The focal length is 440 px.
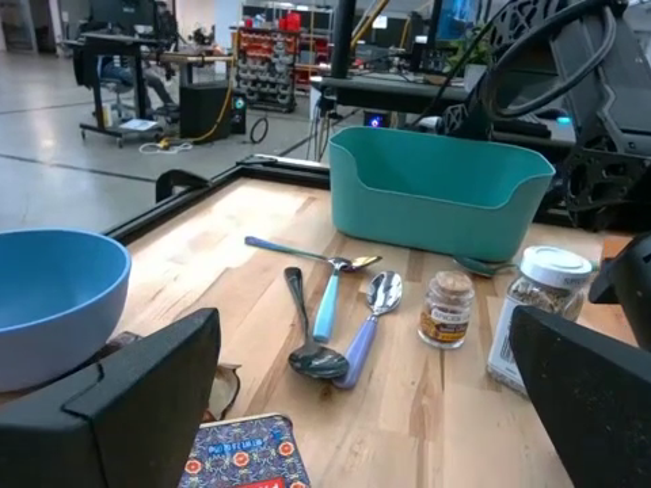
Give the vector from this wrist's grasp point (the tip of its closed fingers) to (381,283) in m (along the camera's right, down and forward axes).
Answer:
(0.046, 0.020, 0.331)

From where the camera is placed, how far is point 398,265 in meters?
0.512

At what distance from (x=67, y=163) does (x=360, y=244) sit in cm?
393.9

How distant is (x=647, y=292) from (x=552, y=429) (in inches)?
5.66

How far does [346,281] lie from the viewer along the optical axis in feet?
1.541

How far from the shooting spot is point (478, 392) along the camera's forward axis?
1.071ft

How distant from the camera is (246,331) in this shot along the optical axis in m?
0.372

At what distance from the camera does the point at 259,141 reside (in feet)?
14.640

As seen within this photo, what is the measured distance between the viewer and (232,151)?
4.495 meters

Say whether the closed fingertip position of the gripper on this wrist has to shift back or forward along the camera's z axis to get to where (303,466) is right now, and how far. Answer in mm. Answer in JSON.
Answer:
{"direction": "forward", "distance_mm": 99}

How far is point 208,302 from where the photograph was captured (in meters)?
0.409

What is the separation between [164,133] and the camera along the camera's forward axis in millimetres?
4514

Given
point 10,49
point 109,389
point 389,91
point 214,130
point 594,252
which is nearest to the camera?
point 109,389

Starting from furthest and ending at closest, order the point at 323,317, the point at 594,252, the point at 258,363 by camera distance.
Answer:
the point at 594,252, the point at 323,317, the point at 258,363

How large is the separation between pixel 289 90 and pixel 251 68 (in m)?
0.444

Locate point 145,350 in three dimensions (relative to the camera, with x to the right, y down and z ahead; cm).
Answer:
(-3.3, 2.0, 8.1)

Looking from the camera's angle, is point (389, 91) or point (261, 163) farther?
point (389, 91)

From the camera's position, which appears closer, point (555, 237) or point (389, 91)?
point (555, 237)

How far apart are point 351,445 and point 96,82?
15.090 feet

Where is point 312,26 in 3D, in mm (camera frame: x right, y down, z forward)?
(-128, -2144, 4338)

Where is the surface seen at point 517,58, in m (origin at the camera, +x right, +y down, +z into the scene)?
(0.166, -0.160, 0.379)

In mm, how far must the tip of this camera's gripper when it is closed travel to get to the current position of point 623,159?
176

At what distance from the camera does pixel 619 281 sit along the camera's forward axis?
0.212 m

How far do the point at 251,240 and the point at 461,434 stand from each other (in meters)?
0.337

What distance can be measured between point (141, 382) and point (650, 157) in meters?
0.227

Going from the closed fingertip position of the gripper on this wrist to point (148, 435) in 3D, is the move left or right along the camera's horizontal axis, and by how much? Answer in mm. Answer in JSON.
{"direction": "left", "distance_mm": 40}
